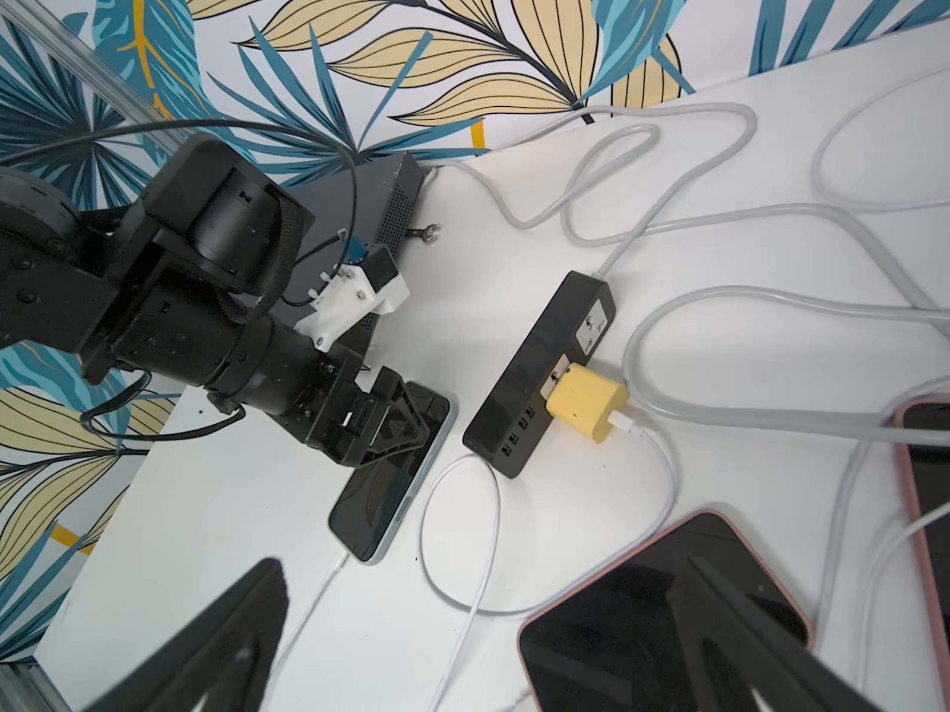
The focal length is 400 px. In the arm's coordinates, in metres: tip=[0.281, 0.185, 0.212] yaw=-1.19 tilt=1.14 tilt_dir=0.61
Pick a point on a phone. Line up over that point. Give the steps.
Phone: pixel (370, 508)
Spot straight below the gripper: (626, 628)
Error right in the picture ≈ -0.203 m
Error up in the picture ≈ 0.087 m
Picture right, in the arm's axes = (cos(yaw), sin(yaw)) = (cos(-1.19), sin(-1.19)) = (0.372, -0.928)
Picture up, in the arm's axes = (-sin(yaw), cos(yaw)) = (0.928, 0.372)
Move = error right · picture right + error up · picture up = -0.203 · (0.372, -0.928) + 0.087 · (0.928, 0.372) = (0.005, 0.221) m
Target = tip + move = (0.281, 0.185) + (0.005, 0.221) = (0.286, 0.406) m
Length of the move = √(0.005² + 0.221²) = 0.221 m
Already lined up (within 0.02 m)? 0.221 ≥ 0.02, so no
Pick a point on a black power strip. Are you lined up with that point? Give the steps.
Black power strip: pixel (512, 419)
Spot straight below the gripper: (626, 628)
Error right in the picture ≈ -0.048 m
Error up in the picture ≈ 0.116 m
Picture right, in the arm's axes = (cos(yaw), sin(yaw)) = (cos(-1.19), sin(-1.19)) = (0.372, -0.928)
Picture up, in the arm's axes = (-sin(yaw), cos(yaw)) = (0.928, 0.372)
Move = error right · picture right + error up · picture up = -0.048 · (0.372, -0.928) + 0.116 · (0.928, 0.372) = (0.090, 0.088) m
Target = tip + move = (0.281, 0.185) + (0.090, 0.088) = (0.371, 0.273) m
Length of the move = √(0.090² + 0.088²) = 0.126 m
Lined up (within 0.02 m)? 0.126 ≥ 0.02, so no
